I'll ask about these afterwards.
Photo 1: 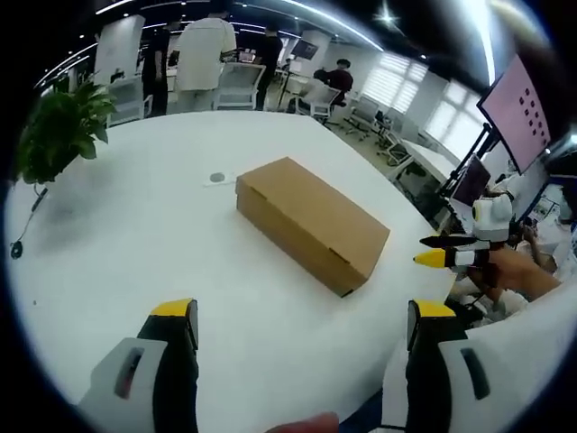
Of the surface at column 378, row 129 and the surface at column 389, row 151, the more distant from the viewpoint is the surface at column 378, row 129.
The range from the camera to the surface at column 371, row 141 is 404 centimeters.
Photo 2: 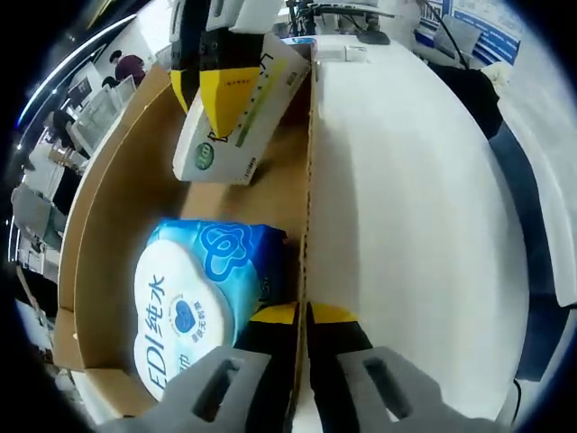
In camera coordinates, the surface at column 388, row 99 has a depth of 20 centimeters.
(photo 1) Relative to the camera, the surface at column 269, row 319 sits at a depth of 27 centimeters.
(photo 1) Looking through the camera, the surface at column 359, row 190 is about 63 centimeters away.
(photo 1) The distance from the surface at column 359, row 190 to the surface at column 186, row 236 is 54 centimeters.
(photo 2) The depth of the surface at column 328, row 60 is 26 centimeters.
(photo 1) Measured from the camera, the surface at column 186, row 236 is 32 centimeters away.
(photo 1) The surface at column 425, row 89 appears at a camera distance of 316 centimeters.
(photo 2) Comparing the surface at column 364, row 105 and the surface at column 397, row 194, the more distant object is the surface at column 364, row 105.
